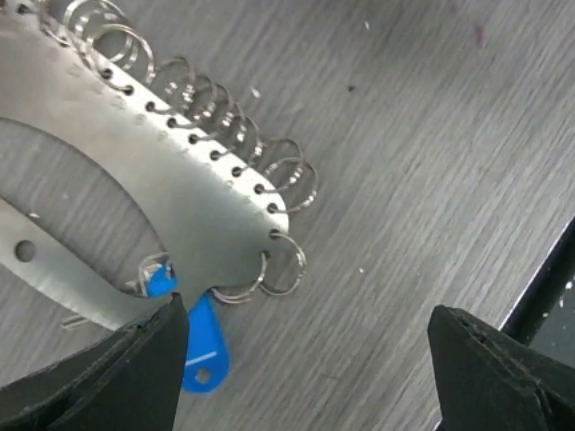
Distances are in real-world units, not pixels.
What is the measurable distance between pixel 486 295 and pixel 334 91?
96mm

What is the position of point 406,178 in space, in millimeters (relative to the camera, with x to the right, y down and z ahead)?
(45, -14, 196)

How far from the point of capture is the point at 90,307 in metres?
0.197

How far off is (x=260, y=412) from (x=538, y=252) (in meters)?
0.121

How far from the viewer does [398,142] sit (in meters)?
0.197

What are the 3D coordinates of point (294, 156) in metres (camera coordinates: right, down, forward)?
(0.003, -0.022, 0.199)

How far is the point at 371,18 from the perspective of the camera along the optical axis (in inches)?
7.91

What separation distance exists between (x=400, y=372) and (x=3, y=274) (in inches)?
6.04

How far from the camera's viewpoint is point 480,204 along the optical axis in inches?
7.66

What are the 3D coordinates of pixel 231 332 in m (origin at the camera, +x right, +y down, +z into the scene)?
(-0.021, 0.044, 0.195)

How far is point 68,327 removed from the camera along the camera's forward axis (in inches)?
7.80

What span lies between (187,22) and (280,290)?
10.6cm

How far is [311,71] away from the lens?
7.90 inches

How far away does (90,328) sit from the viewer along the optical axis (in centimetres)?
19.8

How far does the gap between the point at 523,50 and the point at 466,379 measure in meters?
0.142

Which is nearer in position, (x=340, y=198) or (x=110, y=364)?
(x=110, y=364)

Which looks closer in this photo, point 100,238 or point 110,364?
point 110,364

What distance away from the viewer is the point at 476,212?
0.194 m

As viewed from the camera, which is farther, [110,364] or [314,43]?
[314,43]

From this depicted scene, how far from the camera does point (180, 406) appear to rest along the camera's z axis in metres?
0.194

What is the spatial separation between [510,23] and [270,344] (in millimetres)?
152
